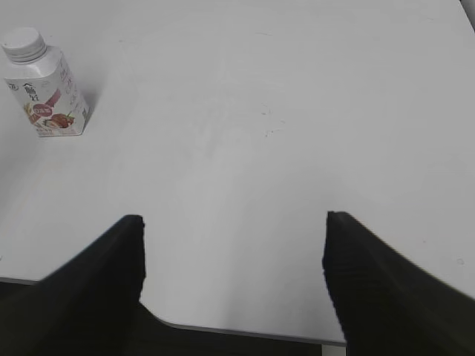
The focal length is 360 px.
gripper advance needed to reach the cap (centimetres) = 27.2
the cap lateral side vs the fingertips = left
gripper-frame vertical shift to the cap (centimetres) = 3.2 up
